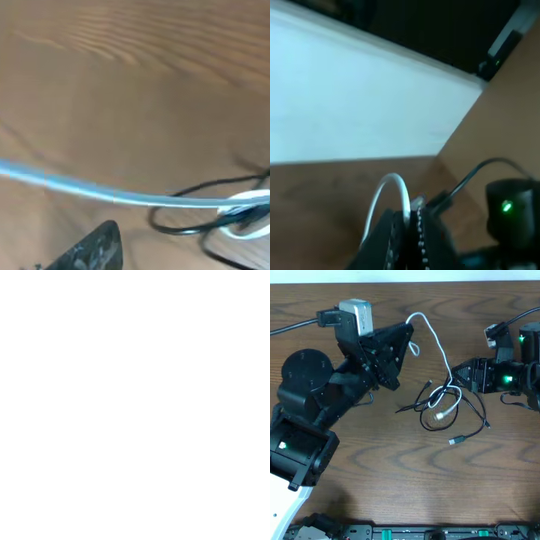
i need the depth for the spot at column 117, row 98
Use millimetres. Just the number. 519
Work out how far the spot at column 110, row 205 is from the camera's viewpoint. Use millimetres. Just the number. 494
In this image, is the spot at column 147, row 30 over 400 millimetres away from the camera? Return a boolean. True
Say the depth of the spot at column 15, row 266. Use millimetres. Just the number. 679
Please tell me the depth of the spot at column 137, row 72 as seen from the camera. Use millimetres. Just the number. 490
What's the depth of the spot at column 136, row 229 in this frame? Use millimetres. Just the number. 445
